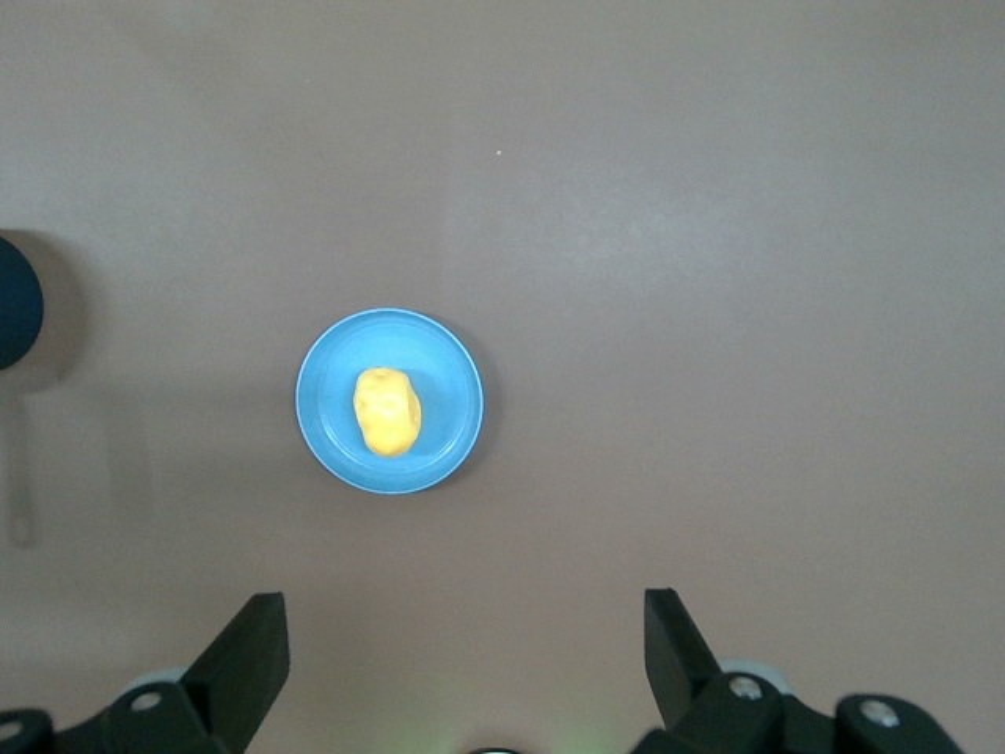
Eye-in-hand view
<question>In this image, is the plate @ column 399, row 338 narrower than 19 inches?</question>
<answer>Yes.</answer>
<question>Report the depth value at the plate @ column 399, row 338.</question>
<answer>25.6 inches.</answer>
